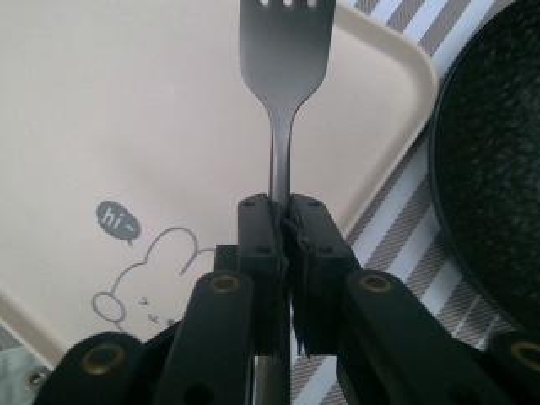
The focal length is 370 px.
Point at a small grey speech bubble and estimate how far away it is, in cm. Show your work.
Location: (120, 225)
Edges: (98, 206), (137, 236)
Span in pixels = sqrt((137 - 98)**2 + (236 - 206)**2) = 49 px
Actual span ~ 3.2 cm
Distance = focal length * actual span / span in pixels = 370 * 3.2 / 49 = 24.2 cm
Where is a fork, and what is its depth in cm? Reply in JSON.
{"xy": [286, 26], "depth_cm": 10.5}
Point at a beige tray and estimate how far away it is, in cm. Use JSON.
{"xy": [80, 118], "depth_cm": 23.7}
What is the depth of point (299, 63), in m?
0.105
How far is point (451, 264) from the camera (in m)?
0.199
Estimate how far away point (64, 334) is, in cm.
21.7
